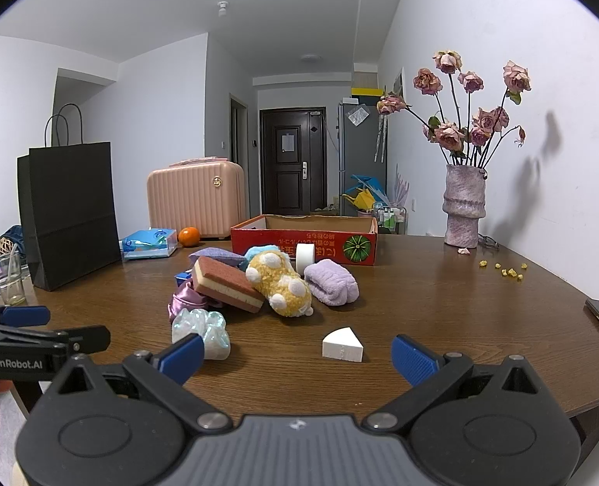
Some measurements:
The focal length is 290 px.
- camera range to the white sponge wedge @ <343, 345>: 285 millimetres.
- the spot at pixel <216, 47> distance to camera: 2820 millimetres.
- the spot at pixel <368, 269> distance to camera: 575 millimetres.
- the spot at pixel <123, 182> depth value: 3053 millimetres.
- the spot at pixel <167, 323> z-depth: 364 millimetres.
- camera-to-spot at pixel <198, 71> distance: 2668 millimetres.
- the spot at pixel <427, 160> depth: 1691 millimetres.
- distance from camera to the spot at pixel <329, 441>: 47 millimetres.
